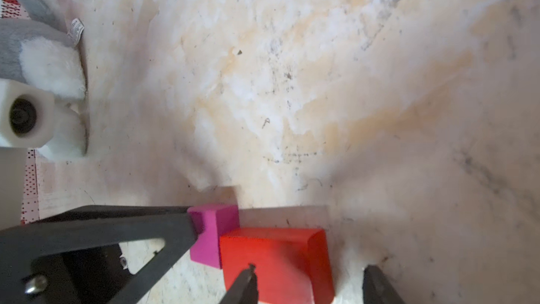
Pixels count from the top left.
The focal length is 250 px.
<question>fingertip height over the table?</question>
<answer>2.0 cm</answer>
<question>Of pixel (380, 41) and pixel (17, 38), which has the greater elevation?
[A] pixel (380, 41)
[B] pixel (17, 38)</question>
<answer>[B]</answer>
